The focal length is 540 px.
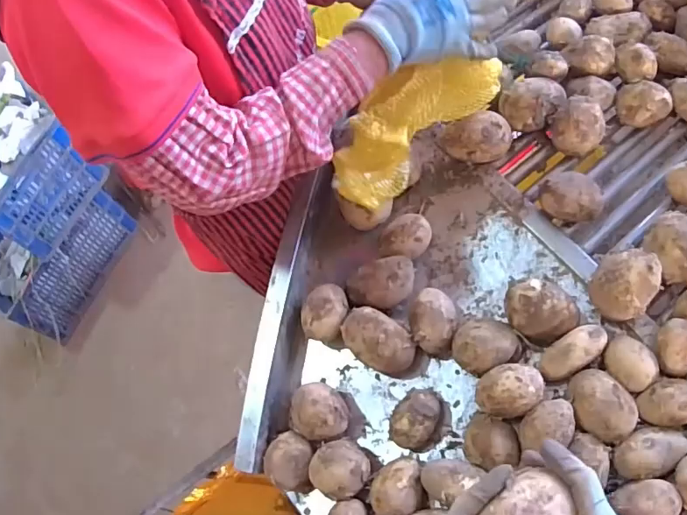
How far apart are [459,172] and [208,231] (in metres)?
0.313

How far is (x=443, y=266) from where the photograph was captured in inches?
24.45

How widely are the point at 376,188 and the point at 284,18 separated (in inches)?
8.63

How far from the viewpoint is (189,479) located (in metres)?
0.637

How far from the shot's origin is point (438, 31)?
0.474m

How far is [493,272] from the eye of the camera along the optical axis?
59.8 cm

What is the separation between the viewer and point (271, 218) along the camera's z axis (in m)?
0.627

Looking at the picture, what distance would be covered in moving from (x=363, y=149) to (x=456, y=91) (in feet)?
0.387

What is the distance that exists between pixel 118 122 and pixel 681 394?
0.540m

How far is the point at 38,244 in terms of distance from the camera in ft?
4.761

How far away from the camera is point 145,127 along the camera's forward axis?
341 mm

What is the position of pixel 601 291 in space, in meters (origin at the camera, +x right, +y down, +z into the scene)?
(0.260, 0.033, 0.503)

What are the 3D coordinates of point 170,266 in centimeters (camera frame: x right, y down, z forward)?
(-56.0, 2.3, 166.6)

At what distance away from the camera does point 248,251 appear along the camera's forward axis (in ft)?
2.196

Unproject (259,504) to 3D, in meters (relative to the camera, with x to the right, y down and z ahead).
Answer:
(-0.165, 0.424, 0.869)

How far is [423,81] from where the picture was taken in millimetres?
507
